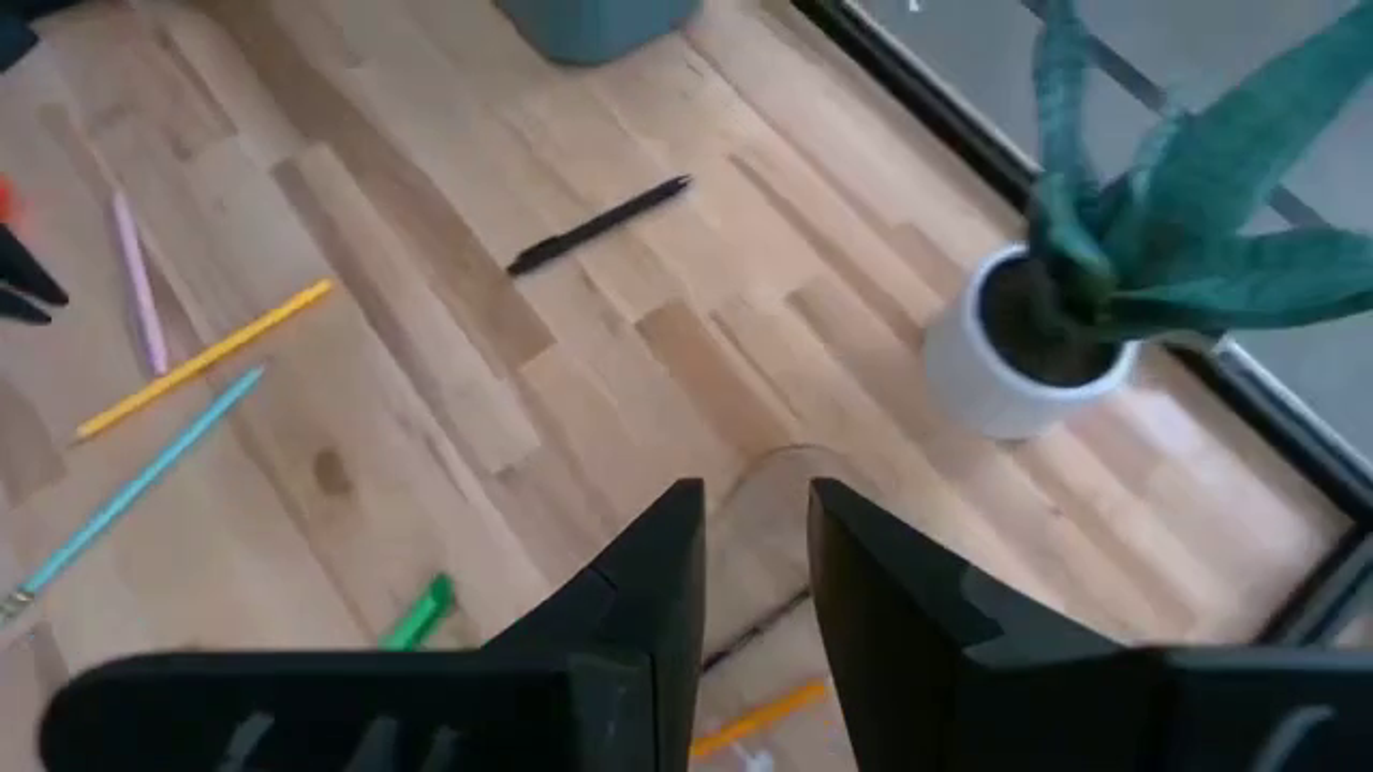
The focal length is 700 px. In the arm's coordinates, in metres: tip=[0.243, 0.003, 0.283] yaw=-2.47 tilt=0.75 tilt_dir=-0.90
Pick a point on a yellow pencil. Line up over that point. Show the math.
Yellow pencil: pixel (312, 292)
Where the gripper would land: (713, 623)
Gap right in the image ≈ -0.259 m
Gap up in the image ≈ 0.197 m
Image right, in the arm's axes = (cos(yaw), sin(yaw)) = (cos(-2.47), sin(-2.47)) = (-0.783, -0.622)
Image up, in the arm's axes = (-sin(yaw), cos(yaw)) = (0.622, -0.783)
Move = gap right × image right + gap up × image up = -0.259 × (-0.783, -0.622) + 0.197 × (0.622, -0.783) = (0.325, 0.007) m
New position = tip + move = (0.243, 0.003) + (0.325, 0.007) = (0.568, 0.010) m
Distance to move = √(0.325² + 0.007²) = 0.325 m
Already lined up (within 0.02 m)? 0.325 ≥ 0.02, so no
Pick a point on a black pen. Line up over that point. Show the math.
Black pen: pixel (554, 245)
Where the gripper would land: (713, 623)
Gap right in the image ≈ -0.107 m
Gap up in the image ≈ 0.237 m
Image right, in the arm's axes = (cos(yaw), sin(yaw)) = (cos(-2.47), sin(-2.47)) = (-0.783, -0.622)
Image up, in the arm's axes = (-sin(yaw), cos(yaw)) = (0.622, -0.783)
Move = gap right × image right + gap up × image up = -0.107 × (-0.783, -0.622) + 0.237 × (0.622, -0.783) = (0.231, -0.119) m
New position = tip + move = (0.243, 0.003) + (0.231, -0.119) = (0.474, -0.116) m
Distance to move = √(0.231² + (-0.119)²) = 0.260 m
Already lined up (within 0.02 m)? 0.260 ≥ 0.02, so no
